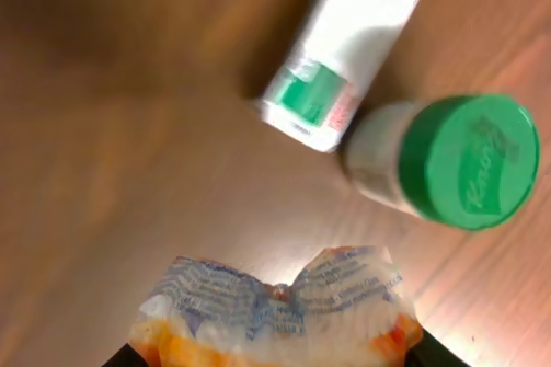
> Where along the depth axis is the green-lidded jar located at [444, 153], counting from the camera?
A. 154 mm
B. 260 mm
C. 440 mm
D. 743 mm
A
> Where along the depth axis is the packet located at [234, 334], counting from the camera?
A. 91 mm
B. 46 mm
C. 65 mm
C
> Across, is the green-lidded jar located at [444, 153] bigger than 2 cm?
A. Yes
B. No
A
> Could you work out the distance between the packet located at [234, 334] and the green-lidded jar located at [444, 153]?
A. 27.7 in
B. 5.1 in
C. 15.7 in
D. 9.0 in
B
